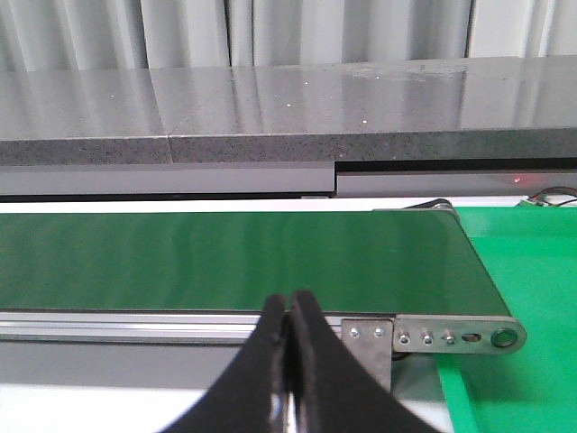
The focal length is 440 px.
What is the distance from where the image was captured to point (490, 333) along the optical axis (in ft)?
0.924

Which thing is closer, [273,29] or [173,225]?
[173,225]

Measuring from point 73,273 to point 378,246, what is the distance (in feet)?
0.800

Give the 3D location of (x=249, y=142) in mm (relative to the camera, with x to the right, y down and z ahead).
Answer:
(-48, -84, 580)

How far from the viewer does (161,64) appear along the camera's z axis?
3.725ft

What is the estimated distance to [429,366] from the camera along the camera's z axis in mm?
340

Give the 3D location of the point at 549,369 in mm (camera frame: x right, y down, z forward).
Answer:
(193, 119, 327)

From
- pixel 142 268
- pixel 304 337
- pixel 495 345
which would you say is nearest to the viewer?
pixel 304 337

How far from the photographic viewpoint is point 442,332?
11.19 inches

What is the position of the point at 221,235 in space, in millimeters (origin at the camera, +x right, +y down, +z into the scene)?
(-57, 26, 393)

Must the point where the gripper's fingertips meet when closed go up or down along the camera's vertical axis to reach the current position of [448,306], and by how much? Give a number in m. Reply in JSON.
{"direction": "down", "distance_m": 0.034}

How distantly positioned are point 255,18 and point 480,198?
711 millimetres

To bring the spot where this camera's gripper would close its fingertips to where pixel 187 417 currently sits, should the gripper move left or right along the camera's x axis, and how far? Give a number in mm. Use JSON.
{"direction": "left", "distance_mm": 17}

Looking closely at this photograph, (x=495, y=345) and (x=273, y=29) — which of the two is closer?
(x=495, y=345)

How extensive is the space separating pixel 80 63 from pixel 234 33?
0.404 meters

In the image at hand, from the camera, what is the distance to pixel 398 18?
1.036 m

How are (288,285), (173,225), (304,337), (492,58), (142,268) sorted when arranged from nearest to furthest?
(304,337) < (288,285) < (142,268) < (173,225) < (492,58)

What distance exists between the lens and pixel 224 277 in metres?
0.337

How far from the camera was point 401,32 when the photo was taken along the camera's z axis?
1.045m

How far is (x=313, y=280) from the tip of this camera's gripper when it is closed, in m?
0.214

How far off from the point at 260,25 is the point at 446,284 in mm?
899

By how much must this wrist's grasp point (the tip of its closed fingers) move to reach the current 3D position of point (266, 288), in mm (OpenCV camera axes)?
(-17, 28, 206)

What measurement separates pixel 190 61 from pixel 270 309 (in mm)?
1115

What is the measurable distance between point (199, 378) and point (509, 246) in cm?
34.5

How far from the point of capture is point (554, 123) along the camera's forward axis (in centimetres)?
56.3

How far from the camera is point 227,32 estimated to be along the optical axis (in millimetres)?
1091
